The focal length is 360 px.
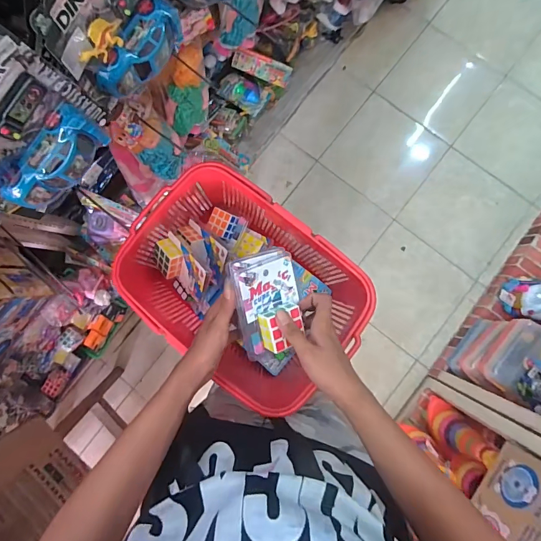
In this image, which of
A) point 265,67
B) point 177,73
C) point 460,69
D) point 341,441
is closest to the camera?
point 341,441

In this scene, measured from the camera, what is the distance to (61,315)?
1088 mm

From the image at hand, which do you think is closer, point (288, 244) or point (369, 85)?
point (288, 244)

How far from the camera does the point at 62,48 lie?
0.391 m

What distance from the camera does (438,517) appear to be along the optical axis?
419mm

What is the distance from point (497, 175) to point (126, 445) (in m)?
1.637

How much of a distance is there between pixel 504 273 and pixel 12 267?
1.637 metres

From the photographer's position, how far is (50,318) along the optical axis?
3.434 feet

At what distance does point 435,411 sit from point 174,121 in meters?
1.258

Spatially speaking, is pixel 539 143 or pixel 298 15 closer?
pixel 298 15

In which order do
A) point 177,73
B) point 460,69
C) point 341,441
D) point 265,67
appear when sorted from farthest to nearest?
point 460,69 → point 265,67 → point 177,73 → point 341,441

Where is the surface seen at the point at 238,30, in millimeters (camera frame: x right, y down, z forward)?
(-93, -687, 957)

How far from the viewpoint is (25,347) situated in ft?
3.715

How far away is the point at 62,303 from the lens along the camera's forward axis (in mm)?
1078

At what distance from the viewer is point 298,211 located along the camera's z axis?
147.7 centimetres

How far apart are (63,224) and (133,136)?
59.3 cm

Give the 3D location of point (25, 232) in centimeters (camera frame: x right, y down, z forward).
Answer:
(-73.7, -11.5, 100.9)

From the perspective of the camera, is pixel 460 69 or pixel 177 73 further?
pixel 460 69

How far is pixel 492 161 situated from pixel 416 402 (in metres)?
0.989

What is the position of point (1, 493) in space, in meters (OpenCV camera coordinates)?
(-0.440, 0.360, 0.586)

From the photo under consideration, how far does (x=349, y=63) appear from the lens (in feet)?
4.782

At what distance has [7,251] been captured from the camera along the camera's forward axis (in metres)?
0.858

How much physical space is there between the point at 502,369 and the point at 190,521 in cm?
113.5
